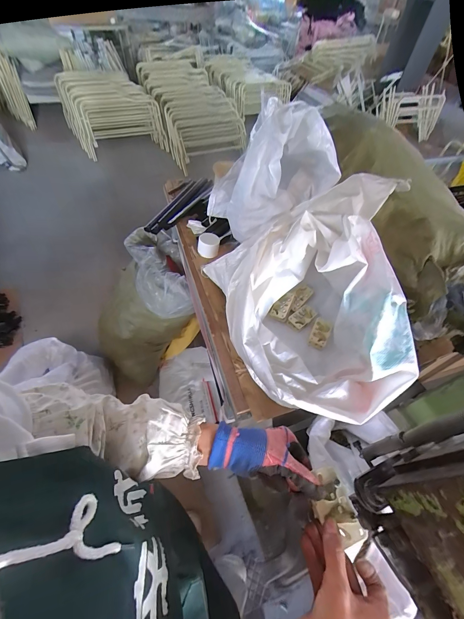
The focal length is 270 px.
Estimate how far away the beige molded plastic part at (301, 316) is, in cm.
69.0
